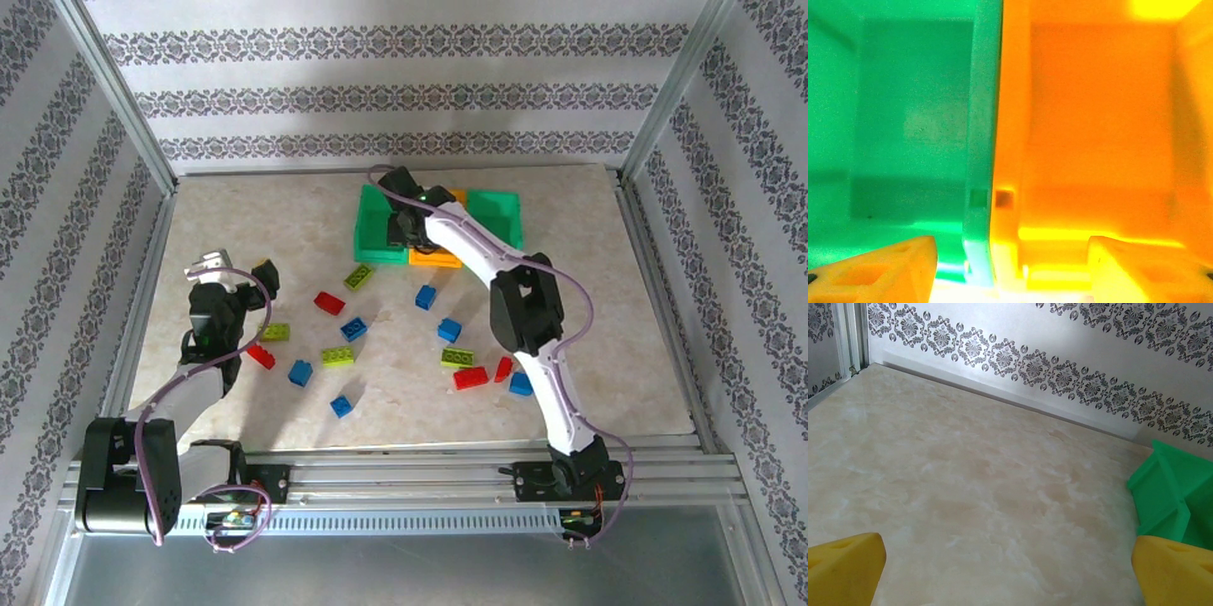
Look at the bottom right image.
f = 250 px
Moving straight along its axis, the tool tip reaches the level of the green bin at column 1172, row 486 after 18.6 cm.
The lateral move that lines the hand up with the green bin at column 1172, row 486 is 19.9 cm right.
